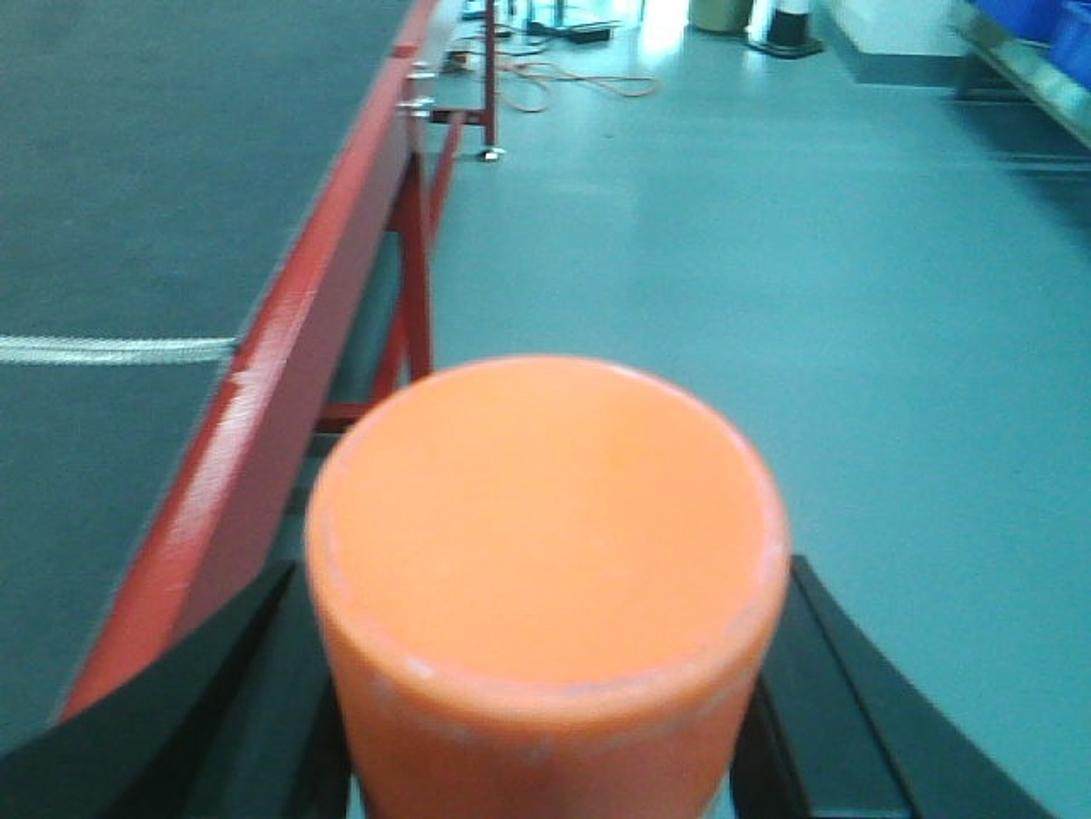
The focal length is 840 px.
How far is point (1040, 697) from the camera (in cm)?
124.3
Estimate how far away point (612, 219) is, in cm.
232.4
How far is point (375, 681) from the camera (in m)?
0.079
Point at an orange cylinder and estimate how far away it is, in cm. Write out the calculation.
Pixel: (546, 546)
Edge pixels: (311, 586), (786, 586)
Apparent size = 786 - 311 = 475 px
Actual size ≈ 4.6 cm
Depth = focal length * actual size / apparent size = 840 * 4.6 / 475 = 8.1 cm
